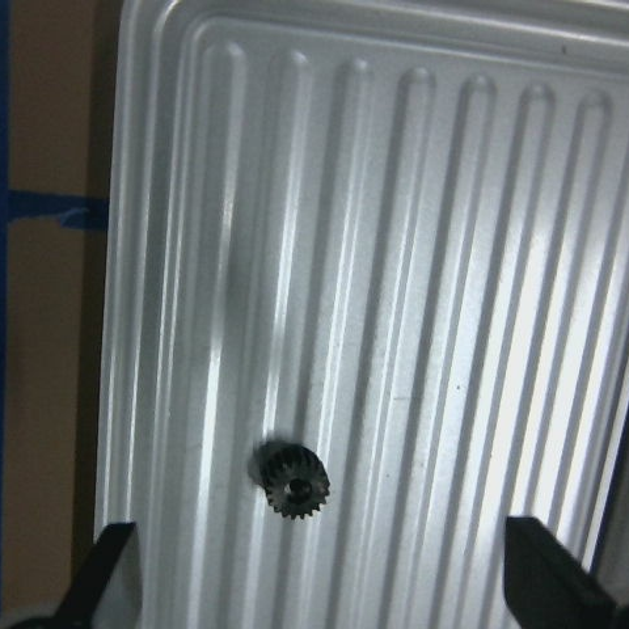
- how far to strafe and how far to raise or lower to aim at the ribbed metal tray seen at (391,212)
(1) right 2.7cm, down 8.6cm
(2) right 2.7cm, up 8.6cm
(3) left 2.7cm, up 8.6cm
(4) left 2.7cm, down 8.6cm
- 2
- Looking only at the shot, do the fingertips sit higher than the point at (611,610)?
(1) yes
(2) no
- 1
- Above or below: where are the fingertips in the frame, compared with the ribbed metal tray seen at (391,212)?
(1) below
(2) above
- 1
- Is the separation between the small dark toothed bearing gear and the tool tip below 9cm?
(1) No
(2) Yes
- 2
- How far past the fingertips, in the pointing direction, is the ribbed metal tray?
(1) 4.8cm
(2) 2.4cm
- 1
